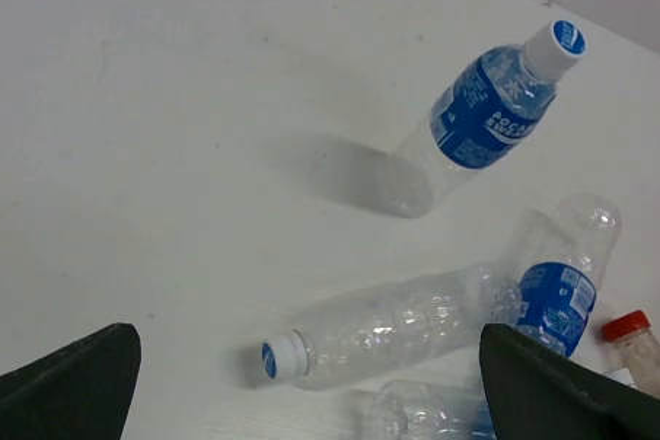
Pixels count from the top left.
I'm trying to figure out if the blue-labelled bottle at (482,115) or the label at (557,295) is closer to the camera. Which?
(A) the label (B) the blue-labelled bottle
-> B
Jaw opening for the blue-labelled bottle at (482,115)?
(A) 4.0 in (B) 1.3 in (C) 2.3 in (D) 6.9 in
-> C
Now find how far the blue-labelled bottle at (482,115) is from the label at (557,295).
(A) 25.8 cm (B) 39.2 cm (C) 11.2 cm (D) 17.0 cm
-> D
